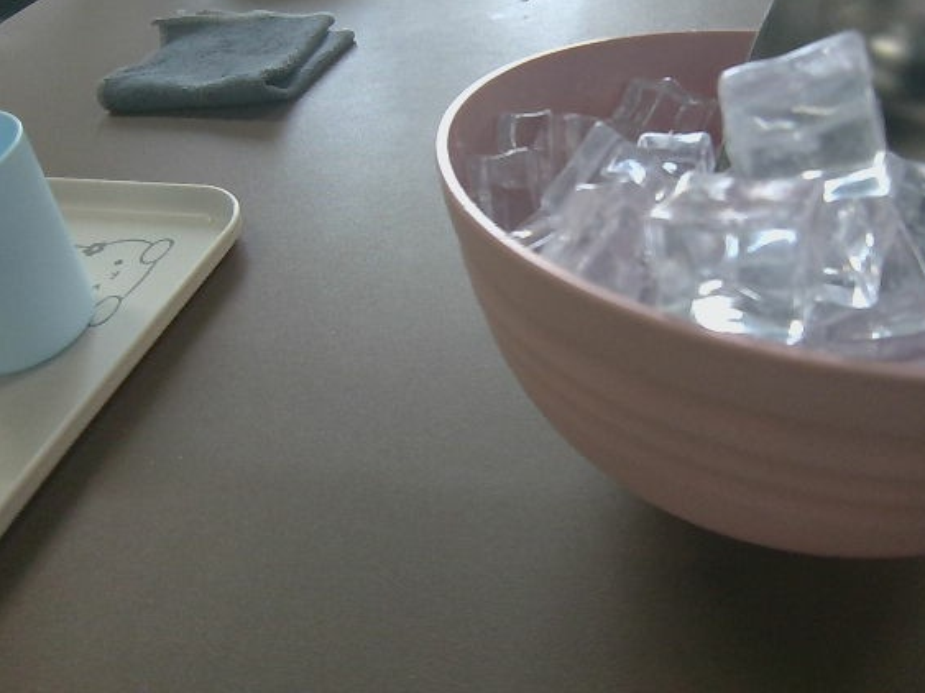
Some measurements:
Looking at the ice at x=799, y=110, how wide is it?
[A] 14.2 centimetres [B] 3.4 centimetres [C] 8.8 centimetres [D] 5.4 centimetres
[B] 3.4 centimetres
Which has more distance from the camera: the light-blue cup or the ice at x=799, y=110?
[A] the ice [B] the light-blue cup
[B] the light-blue cup
